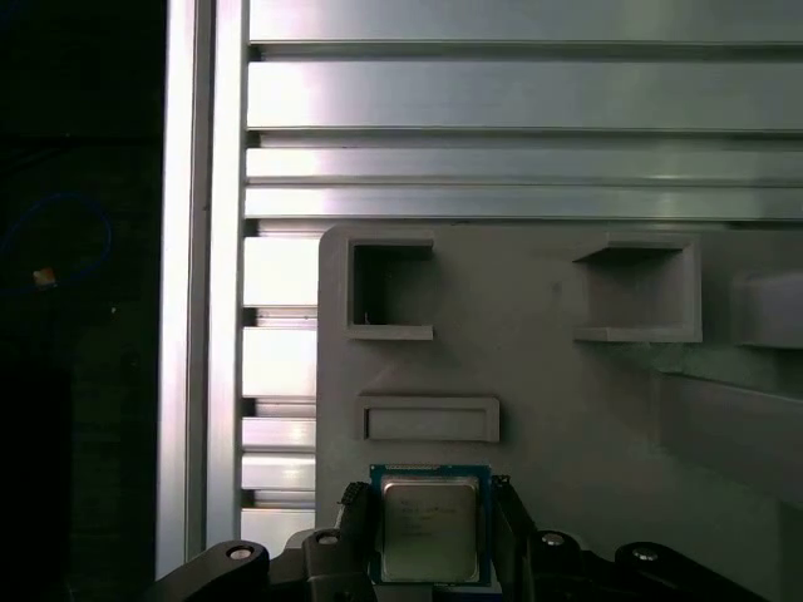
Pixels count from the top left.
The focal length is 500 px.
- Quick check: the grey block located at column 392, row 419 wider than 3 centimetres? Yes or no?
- no
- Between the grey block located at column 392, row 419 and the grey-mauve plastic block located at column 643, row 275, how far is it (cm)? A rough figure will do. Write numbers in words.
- twelve centimetres
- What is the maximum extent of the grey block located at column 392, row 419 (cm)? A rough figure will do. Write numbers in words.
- six centimetres
